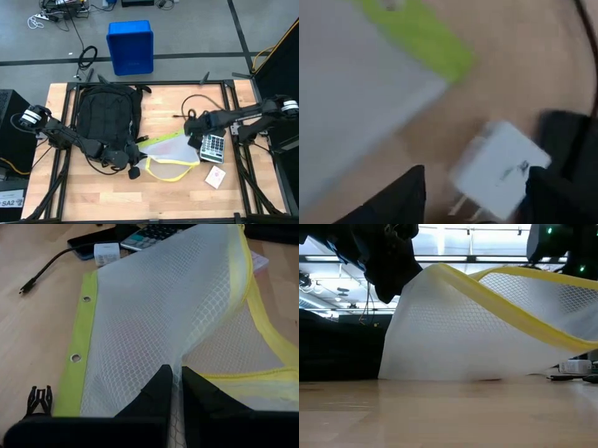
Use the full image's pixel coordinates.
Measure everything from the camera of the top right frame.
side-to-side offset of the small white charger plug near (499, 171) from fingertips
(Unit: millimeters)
Right: 17 millimeters.
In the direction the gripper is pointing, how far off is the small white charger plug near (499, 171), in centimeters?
Around 3.7 centimeters.
